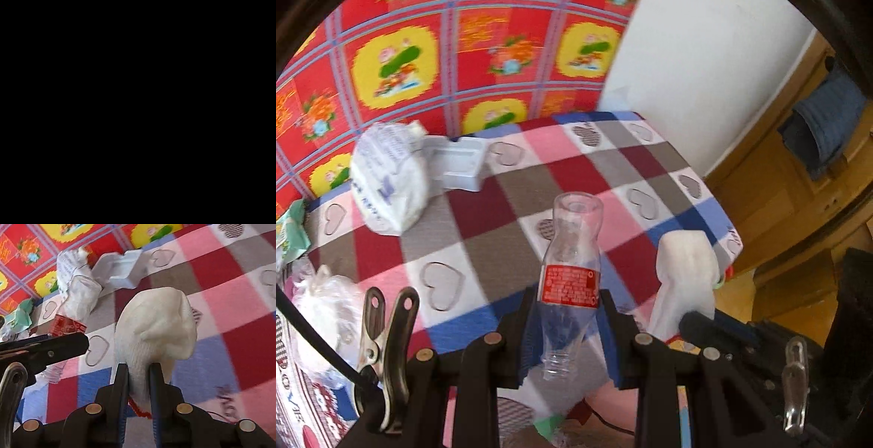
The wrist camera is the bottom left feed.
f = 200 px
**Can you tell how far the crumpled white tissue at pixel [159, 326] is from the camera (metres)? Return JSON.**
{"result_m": 0.109}

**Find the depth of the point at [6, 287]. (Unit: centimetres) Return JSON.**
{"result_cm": 45.5}

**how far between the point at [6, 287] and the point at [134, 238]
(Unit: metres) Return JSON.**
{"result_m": 0.360}

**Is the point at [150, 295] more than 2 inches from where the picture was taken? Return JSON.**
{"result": true}

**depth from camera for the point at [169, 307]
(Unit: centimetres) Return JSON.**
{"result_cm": 11.1}

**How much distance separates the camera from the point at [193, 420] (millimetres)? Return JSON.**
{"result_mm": 71}

